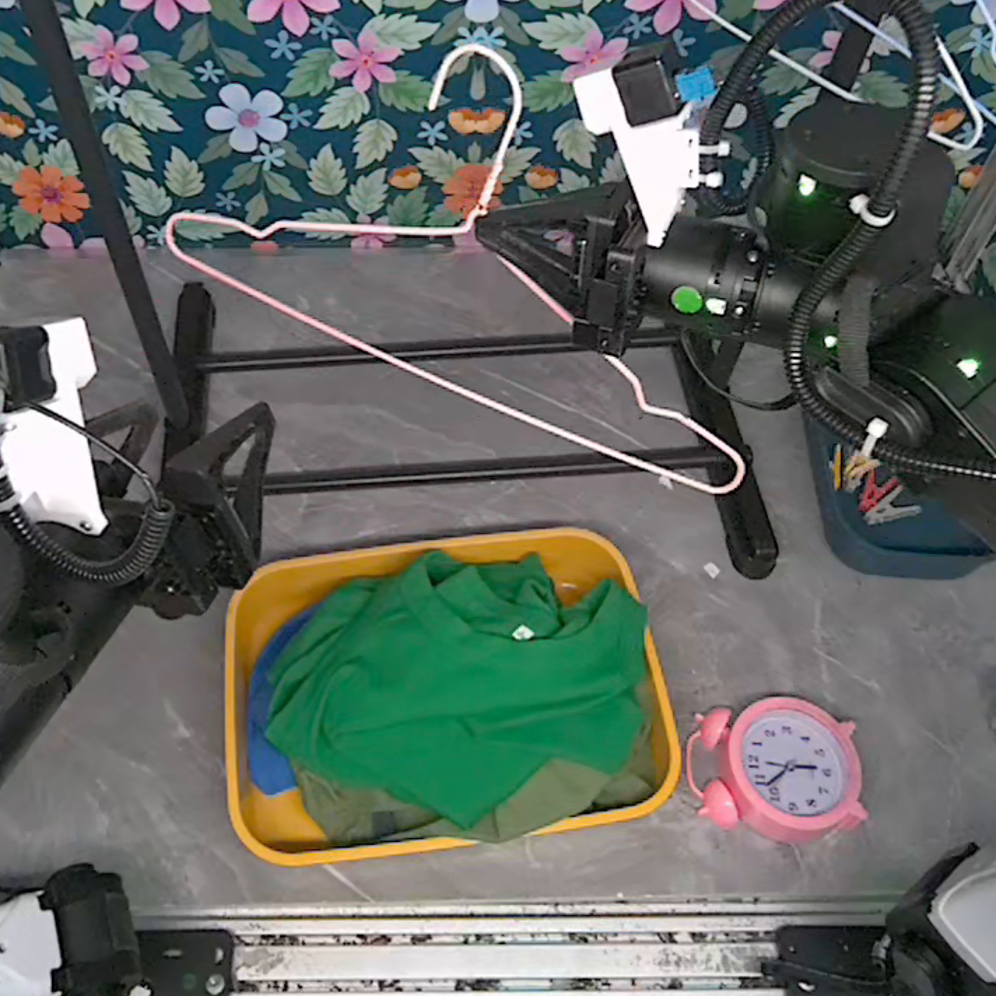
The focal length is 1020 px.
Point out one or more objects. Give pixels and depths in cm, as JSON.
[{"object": "pink alarm clock", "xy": [756, 768], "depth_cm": 83.2}]
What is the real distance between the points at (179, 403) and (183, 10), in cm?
39.1
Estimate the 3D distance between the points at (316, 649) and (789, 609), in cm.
44.3
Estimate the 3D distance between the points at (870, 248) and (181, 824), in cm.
69.9
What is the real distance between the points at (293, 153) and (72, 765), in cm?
65.9
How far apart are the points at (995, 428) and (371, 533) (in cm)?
64.6
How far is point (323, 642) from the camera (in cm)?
82.4
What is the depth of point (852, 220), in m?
0.428
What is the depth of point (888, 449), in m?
0.455
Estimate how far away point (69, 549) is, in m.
0.421
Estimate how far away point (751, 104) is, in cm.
50.9
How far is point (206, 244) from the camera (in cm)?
125.6
